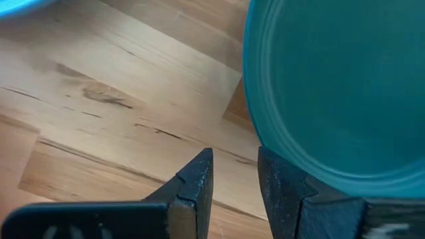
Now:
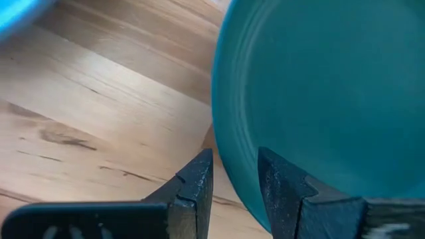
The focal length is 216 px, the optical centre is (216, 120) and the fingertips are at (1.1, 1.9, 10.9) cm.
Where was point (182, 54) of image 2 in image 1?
[211, 20]
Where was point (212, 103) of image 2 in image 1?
[243, 71]
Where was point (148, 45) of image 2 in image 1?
[180, 10]
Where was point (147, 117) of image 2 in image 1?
[178, 79]
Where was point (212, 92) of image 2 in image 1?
[243, 62]
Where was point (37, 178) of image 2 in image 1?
[80, 133]
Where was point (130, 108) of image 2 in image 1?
[163, 70]
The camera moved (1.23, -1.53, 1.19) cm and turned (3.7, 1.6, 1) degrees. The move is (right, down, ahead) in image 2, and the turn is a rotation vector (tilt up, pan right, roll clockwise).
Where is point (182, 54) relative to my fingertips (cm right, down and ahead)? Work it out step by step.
In image 1: (211, 20)
Lens distortion: small
Corrected for the turn = (211, 20) rotated by (-3.7, -1.6, -1) degrees = (204, 37)
Parallax in x = 204 - 182 = 22 px
Pixels from centre = 204 - 216 = -12 px
Depth = (focal length * move right - pixels from centre * move ahead) / parallax = (216 * 1.23 - (-12) * 1.19) / 22 = (265.68 - (-14.28)) / 22 = 279.96 / 22 = 12.7 cm
Right of the camera = (x - centre x) * depth / focal length = (182 - 216) * 12.7 / 216 = -2.0 cm
Down from the camera = (y - centre y) * depth / focal length = (54 - 120) * 12.7 / 216 = -3.9 cm
From the fingertips = (right, down, depth) - fingertips = (-2.0, -3.9, 12.7) - (1.1, 1.9, 10.9) = (-3.1, -5.8, 1.8) cm
Between the fingers? no
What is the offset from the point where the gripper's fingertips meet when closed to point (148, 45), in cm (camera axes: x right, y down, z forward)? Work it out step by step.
In image 1: (180, 10)
Lens distortion: small
Corrected for the turn = (180, 10) rotated by (-3.7, -1.6, -1) degrees = (173, 27)
Parallax in x = 173 - 148 = 25 px
Pixels from centre = 173 - 216 = -43 px
Depth = (focal length * move right - pixels from centre * move ahead) / parallax = (216 * 1.23 - (-43) * 1.19) / 25 = (265.68 - (-51.17)) / 25 = 316.85 / 25 = 12.7 cm
Right of the camera = (x - centre x) * depth / focal length = (148 - 216) * 12.7 / 216 = -4.0 cm
Down from the camera = (y - centre y) * depth / focal length = (45 - 120) * 12.7 / 216 = -4.4 cm
From the fingertips = (right, down, depth) - fingertips = (-4.0, -4.4, 12.7) - (1.1, 1.9, 10.9) = (-5.1, -6.3, 1.8) cm
Between the fingers? no
